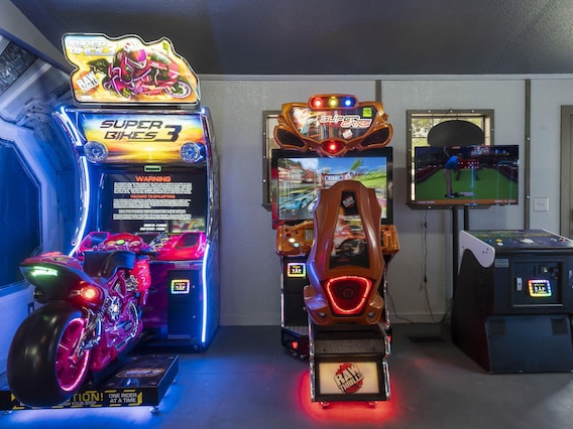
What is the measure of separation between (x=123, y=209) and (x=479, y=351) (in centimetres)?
322

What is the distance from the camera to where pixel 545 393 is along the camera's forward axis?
2309mm

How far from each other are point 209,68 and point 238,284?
2.27 metres

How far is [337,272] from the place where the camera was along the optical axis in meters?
2.12

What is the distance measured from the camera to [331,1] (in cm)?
263

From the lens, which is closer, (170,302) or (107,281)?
(107,281)

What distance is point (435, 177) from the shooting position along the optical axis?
3208 millimetres

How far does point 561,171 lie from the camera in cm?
374

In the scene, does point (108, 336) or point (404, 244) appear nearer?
point (108, 336)

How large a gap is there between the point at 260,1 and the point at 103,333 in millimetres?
2591

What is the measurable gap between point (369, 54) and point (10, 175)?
3.27 metres

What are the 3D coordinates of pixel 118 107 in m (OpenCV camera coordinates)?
(-1.40, -0.90, 2.97)

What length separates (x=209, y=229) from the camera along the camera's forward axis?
3050 millimetres

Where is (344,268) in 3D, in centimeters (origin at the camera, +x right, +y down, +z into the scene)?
(36, 33, 212)

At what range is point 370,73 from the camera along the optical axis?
367 cm

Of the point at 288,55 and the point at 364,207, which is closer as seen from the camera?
the point at 364,207

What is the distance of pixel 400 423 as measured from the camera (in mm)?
2019

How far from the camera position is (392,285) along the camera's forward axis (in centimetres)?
377

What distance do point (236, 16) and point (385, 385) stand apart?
2924 millimetres

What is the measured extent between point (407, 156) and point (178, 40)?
2.52m

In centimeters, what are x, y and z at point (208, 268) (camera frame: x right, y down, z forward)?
(-68, 48, 310)
